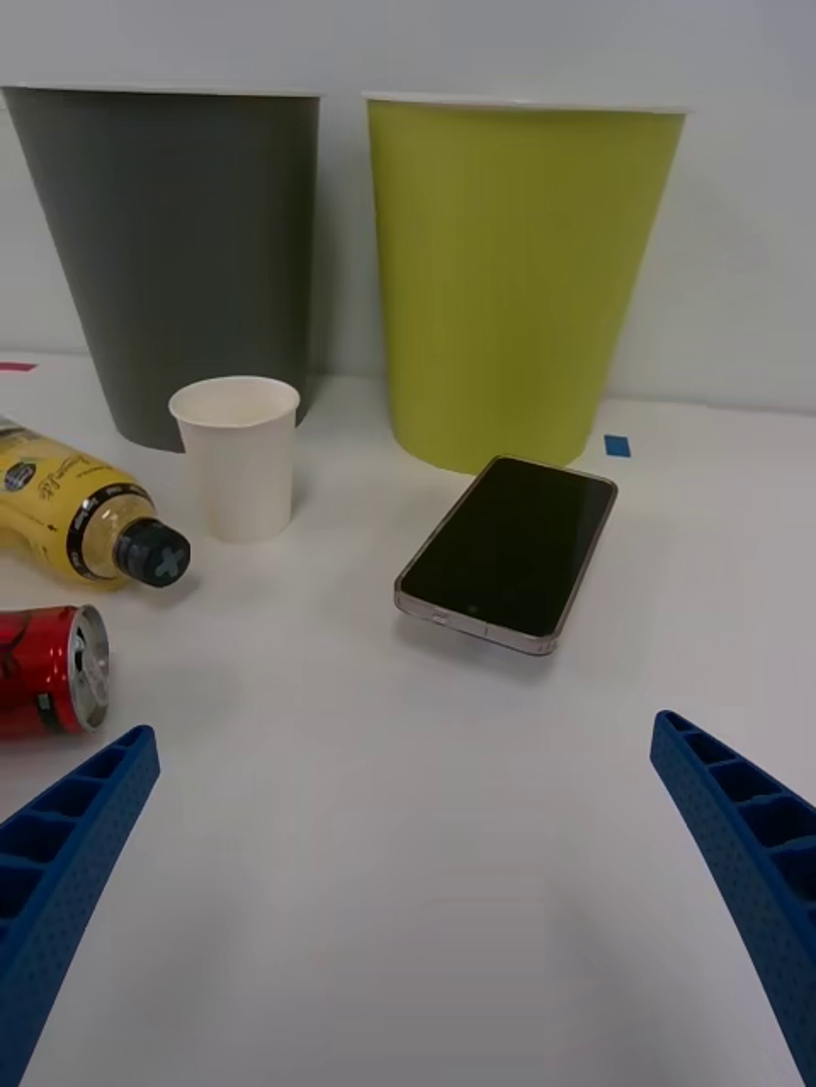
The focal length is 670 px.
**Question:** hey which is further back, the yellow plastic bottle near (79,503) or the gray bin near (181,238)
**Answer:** the gray bin

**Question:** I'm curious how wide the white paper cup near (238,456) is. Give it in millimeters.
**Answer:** 58 mm

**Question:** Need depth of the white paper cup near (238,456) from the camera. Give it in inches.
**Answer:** 14.2 in

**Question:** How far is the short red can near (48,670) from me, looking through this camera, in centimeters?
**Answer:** 25.5 cm

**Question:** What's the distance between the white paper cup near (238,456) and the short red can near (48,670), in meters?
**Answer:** 0.151 m

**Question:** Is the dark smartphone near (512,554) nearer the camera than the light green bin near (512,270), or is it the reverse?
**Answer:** the dark smartphone

